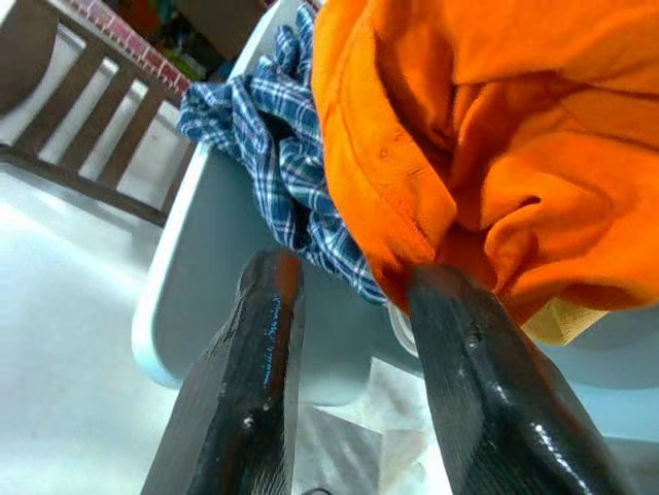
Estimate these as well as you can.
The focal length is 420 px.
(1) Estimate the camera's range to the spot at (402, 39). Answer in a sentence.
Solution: The spot at (402, 39) has a depth from the camera of 11.6 cm.
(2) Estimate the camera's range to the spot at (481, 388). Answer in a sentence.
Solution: The spot at (481, 388) has a depth from the camera of 6.1 cm.
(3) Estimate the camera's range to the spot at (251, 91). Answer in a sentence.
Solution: The spot at (251, 91) has a depth from the camera of 26.6 cm.
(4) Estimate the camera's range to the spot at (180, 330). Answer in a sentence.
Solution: The spot at (180, 330) has a depth from the camera of 26.2 cm.
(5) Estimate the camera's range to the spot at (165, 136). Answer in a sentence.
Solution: The spot at (165, 136) has a depth from the camera of 114.6 cm.
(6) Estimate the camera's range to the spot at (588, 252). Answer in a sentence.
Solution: The spot at (588, 252) has a depth from the camera of 10.1 cm.
